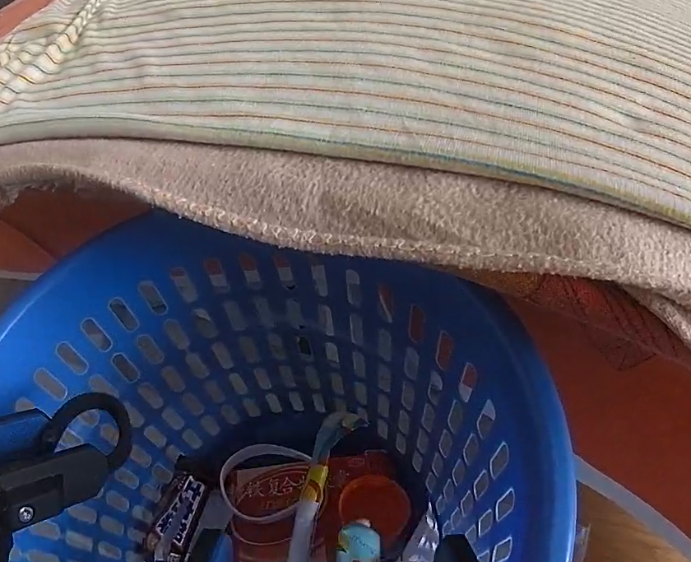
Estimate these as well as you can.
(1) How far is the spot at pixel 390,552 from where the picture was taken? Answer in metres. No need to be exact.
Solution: That's 0.29m.
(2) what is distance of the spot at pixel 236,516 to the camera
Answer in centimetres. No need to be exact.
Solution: 31cm from the camera.
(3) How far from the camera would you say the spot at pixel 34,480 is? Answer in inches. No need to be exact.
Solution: Depth: 5in.
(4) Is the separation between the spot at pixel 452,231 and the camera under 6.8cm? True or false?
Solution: False
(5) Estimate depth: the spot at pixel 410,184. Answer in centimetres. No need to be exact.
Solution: I'd say 13cm.
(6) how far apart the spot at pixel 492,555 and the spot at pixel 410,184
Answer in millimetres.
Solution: About 137mm, straight-line.
